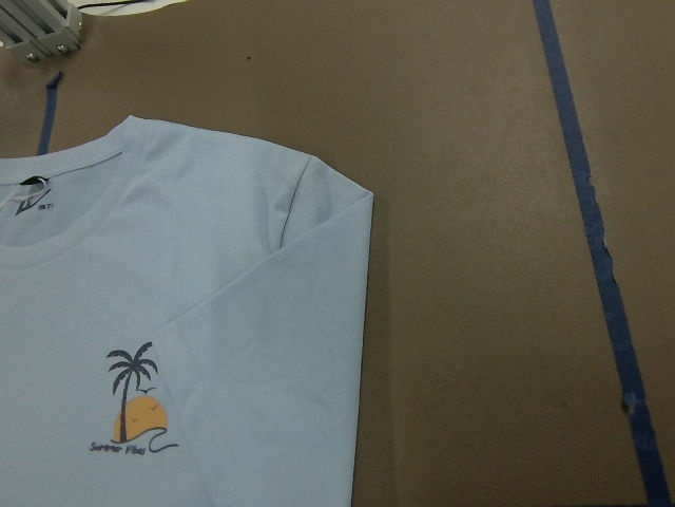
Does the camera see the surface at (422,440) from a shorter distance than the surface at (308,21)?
yes
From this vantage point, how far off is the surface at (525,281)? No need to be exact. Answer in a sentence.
It's roughly 11 inches from the lens.
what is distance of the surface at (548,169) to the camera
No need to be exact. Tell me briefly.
Depth: 12 inches.
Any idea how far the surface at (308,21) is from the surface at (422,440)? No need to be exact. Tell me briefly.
Estimated: 12 inches.
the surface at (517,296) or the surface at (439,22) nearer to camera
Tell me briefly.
The surface at (517,296), I think.
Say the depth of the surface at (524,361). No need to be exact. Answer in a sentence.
I'd estimate 10 inches.
